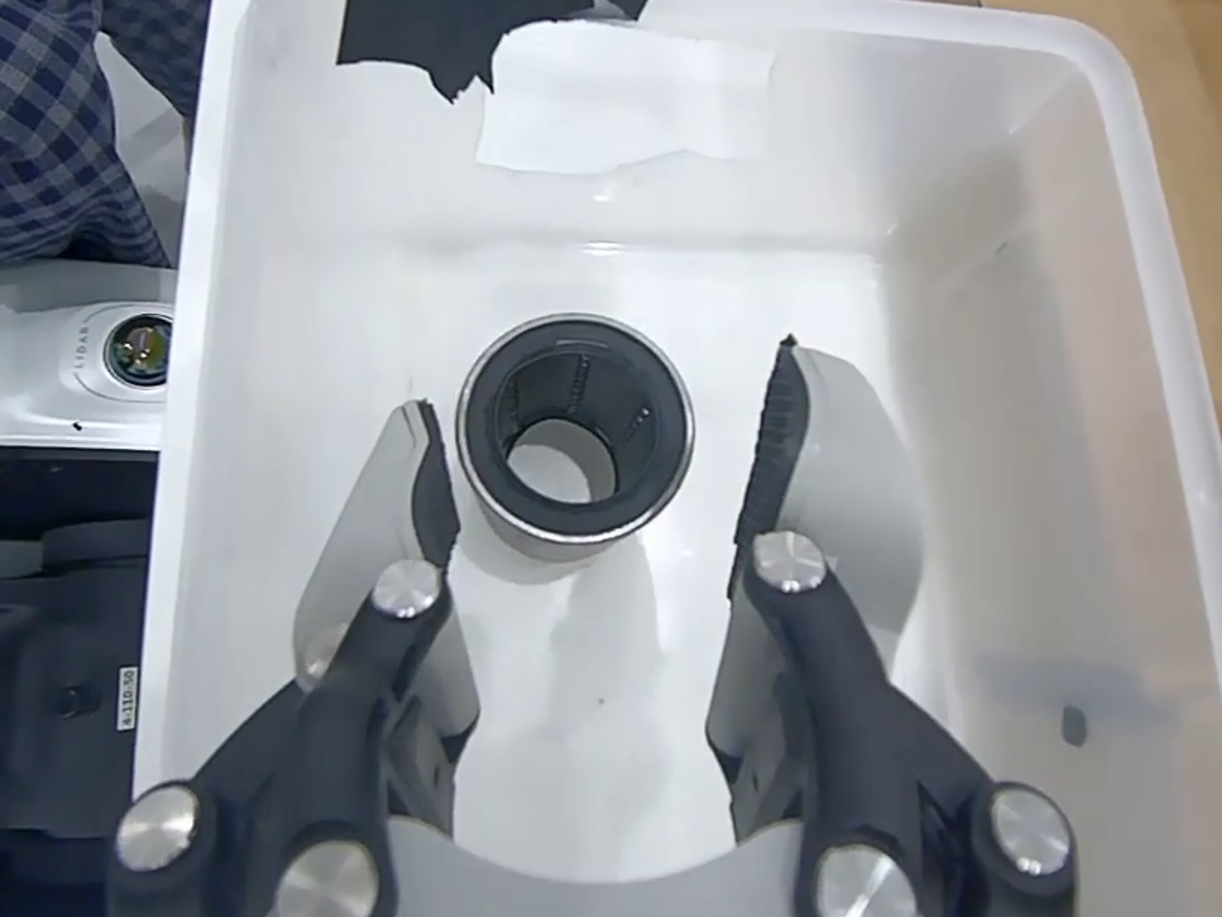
Operator: Looking at the black cylindrical bearing at pixel [596, 375], how wide is it?
Robot: 5.0 cm
Operator: How far back from the lens is the black cylindrical bearing at pixel [596, 375]?
Robot: 17.4 cm
